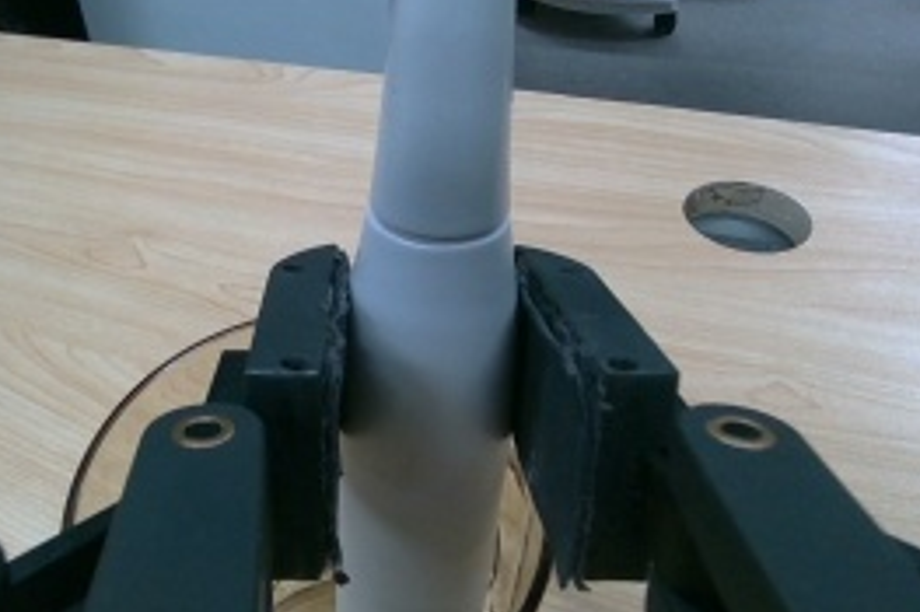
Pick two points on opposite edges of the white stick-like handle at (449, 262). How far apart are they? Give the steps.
True size ≈ 1.8 cm
Edge pixels: (359, 257), (512, 267)
Size in the image = √((512 - 359)² + (267 - 257)²) = 153 px
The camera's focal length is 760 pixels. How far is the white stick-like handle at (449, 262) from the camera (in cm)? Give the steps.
Depth = focal length × true size / size in the image = 760 × 1.8 / 153 = 8.9 cm
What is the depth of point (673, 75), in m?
1.502
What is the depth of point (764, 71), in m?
1.482
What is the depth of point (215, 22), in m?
1.503
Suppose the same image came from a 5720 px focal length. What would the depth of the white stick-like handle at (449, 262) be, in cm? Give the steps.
Depth = focal length × true size / size in the image = 5720 × 1.8 / 153 = 67.3 cm
